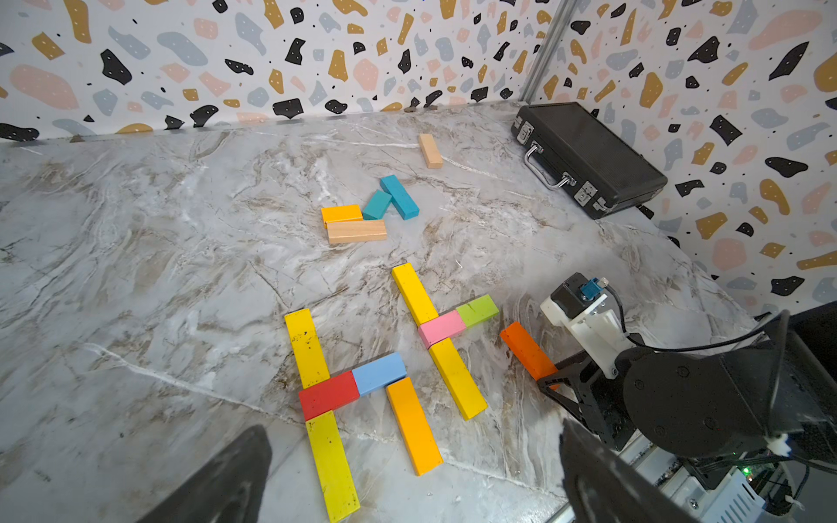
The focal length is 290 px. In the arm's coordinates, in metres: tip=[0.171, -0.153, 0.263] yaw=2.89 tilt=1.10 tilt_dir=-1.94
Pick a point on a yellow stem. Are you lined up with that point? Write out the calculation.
Yellow stem: at (306, 347)
Spot straight below the gripper: (359, 476)
Error right in the picture ≈ -0.075 m
Error up in the picture ≈ 0.117 m
Picture right, in the arm's axes = (cos(yaw), sin(yaw)) = (cos(2.89), sin(2.89)) = (-0.969, 0.249)
Picture up, in the arm's axes = (-sin(yaw), cos(yaw)) = (-0.249, -0.969)
Move = error right · picture right + error up · picture up = -0.075 · (-0.969, 0.249) + 0.117 · (-0.249, -0.969) = (0.044, -0.132) m
Goal = tip + move = (0.171, -0.153) + (0.044, -0.132) = (0.215, -0.285) m
Distance to move = √(0.044² + (-0.132)²) = 0.139 m
Lined up (within 0.02 m)? 0.139 ≥ 0.02, so no
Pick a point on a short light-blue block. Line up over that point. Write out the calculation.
Short light-blue block: at (379, 371)
Spot straight below the gripper: (359, 476)
Error right in the picture ≈ 0.013 m
Error up in the picture ≈ 0.095 m
Picture right, in the arm's axes = (cos(yaw), sin(yaw)) = (cos(2.89), sin(2.89)) = (-0.969, 0.249)
Picture up, in the arm's axes = (-sin(yaw), cos(yaw)) = (-0.249, -0.969)
Move = error right · picture right + error up · picture up = 0.013 · (-0.969, 0.249) + 0.095 · (-0.249, -0.969) = (-0.036, -0.089) m
Goal = tip + move = (0.171, -0.153) + (-0.036, -0.089) = (0.135, -0.242) m
Distance to move = √((-0.036)² + (-0.089)²) = 0.096 m
Lined up to begin with (within 0.02 m)? 0.096 ≥ 0.02, so no
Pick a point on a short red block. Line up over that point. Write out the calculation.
Short red block: at (328, 393)
Spot straight below the gripper: (359, 476)
Error right in the picture ≈ -0.042 m
Error up in the picture ≈ 0.070 m
Picture right, in the arm's axes = (cos(yaw), sin(yaw)) = (cos(2.89), sin(2.89)) = (-0.969, 0.249)
Picture up, in the arm's axes = (-sin(yaw), cos(yaw)) = (-0.249, -0.969)
Move = error right · picture right + error up · picture up = -0.042 · (-0.969, 0.249) + 0.070 · (-0.249, -0.969) = (0.023, -0.078) m
Goal = tip + move = (0.171, -0.153) + (0.023, -0.078) = (0.194, -0.231) m
Distance to move = √(0.023² + (-0.078)²) = 0.081 m
Lined up to begin with (within 0.02 m)? 0.081 ≥ 0.02, so no
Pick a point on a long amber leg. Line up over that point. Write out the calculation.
Long amber leg: at (414, 425)
Spot straight below the gripper: (359, 476)
Error right in the picture ≈ 0.054 m
Error up in the picture ≈ 0.043 m
Picture right, in the arm's axes = (cos(yaw), sin(yaw)) = (cos(2.89), sin(2.89)) = (-0.969, 0.249)
Picture up, in the arm's axes = (-sin(yaw), cos(yaw)) = (-0.249, -0.969)
Move = error right · picture right + error up · picture up = 0.054 · (-0.969, 0.249) + 0.043 · (-0.249, -0.969) = (-0.063, -0.028) m
Goal = tip + move = (0.171, -0.153) + (-0.063, -0.028) = (0.108, -0.181) m
Distance to move = √((-0.063)² + (-0.028)²) = 0.069 m
Lined up to begin with (within 0.02 m)? 0.069 ≥ 0.02, so no
